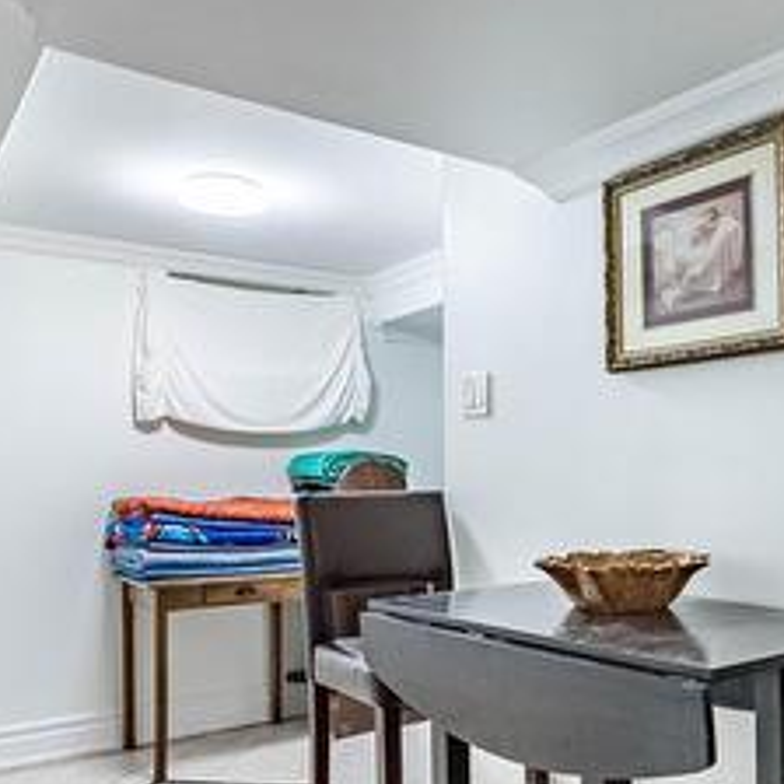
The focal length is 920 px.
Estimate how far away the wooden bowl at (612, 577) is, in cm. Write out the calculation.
Edge pixels: (535, 566), (708, 566)
True size ≈ 30.0 cm
Size in pixels = 708 - 535 = 173 px
Depth = focal length * true size / size in pixels = 920 * 30.0 / 173 = 159.5 cm
